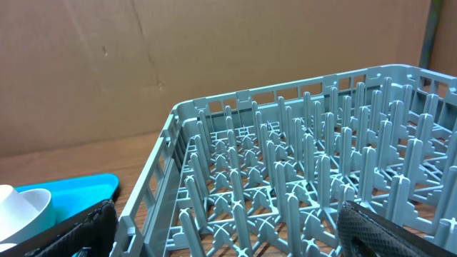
Query: Do you need to move left to be aligned with the white cup at <18, 210>? Answer in JSON.
Result: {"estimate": true}
Query: How far forward, along the gripper's axis, is the white cup at <18, 210> from the tips of the jaws (cm)? A rough figure will do. Answer in JSON.
Result: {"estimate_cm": 18}
